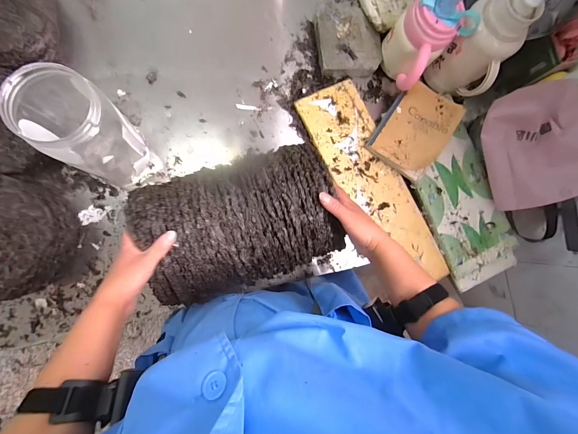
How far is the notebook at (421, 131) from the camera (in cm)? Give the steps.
Opposite edges: (443, 95), (391, 167)
Physical size ≈ 19.9 cm
Apparent size = sqrt((443 - 391)^2 + (167 - 95)^2) = 89 px
Focal length ≈ 280 px
Distance from the camera = focal length * physical size / apparent size = 280 * 19.9 / 89 = 62.6 cm
